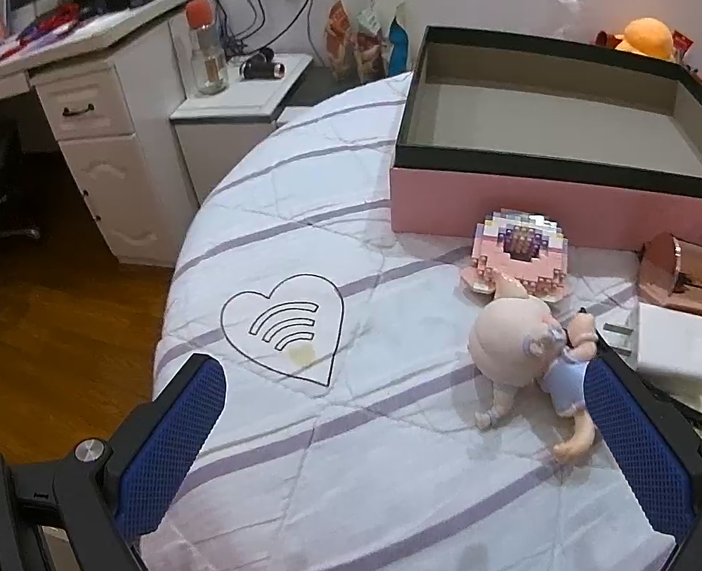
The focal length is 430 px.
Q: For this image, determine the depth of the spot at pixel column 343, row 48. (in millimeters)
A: 1059 mm
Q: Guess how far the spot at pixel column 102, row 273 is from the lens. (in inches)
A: 50.4 in
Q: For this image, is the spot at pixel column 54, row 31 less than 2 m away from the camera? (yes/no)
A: Yes
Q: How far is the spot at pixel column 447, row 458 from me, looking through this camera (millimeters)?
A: 167 mm
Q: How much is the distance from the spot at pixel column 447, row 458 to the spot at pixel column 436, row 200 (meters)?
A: 0.140 m
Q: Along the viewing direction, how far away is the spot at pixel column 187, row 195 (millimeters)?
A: 1177 mm
